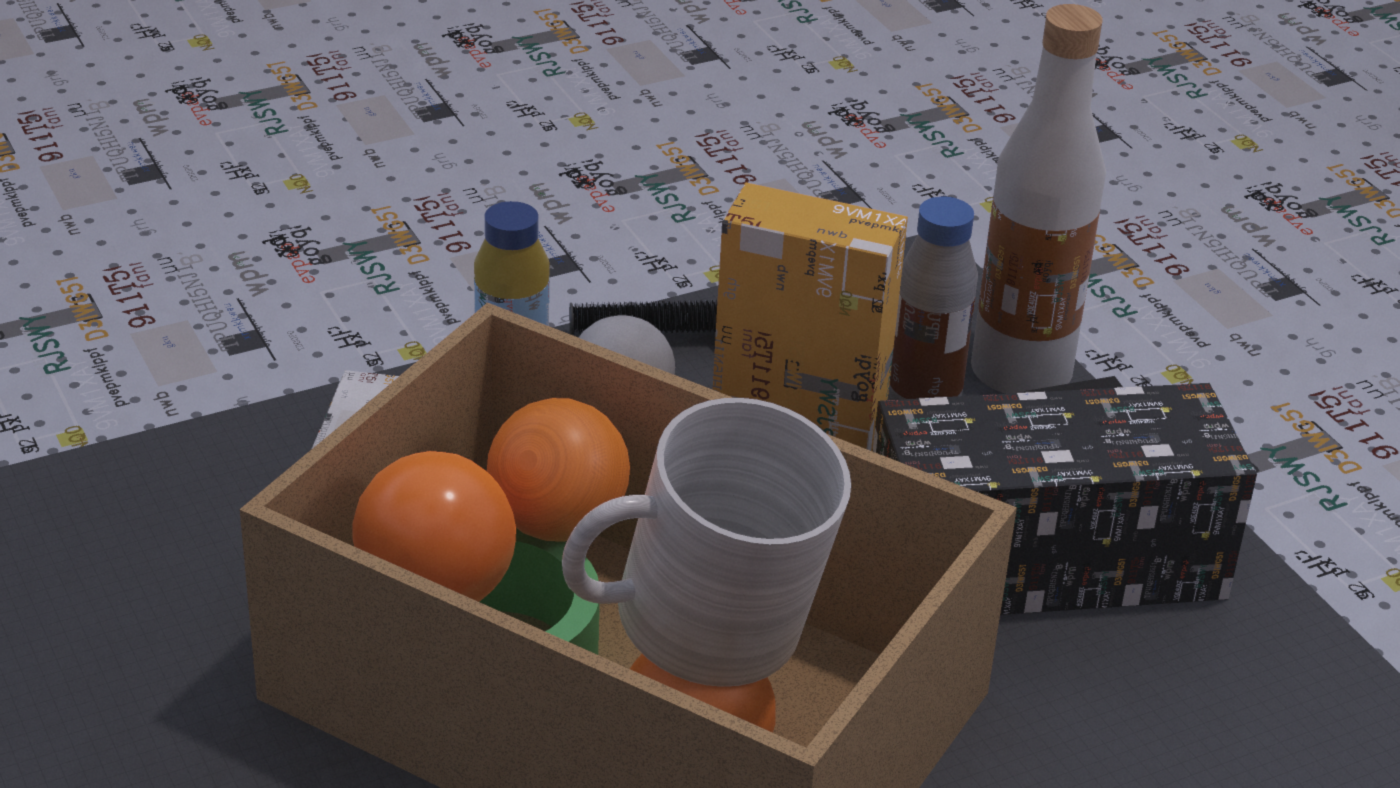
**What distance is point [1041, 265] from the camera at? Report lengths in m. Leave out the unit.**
1.37

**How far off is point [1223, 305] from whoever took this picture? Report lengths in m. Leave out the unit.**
2.66

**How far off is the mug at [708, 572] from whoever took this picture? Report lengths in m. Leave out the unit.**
1.06

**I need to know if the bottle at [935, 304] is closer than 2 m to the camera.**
yes

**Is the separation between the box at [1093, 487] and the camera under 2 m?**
yes

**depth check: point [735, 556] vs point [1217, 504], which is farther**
point [1217, 504]

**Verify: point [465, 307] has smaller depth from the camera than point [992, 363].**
no

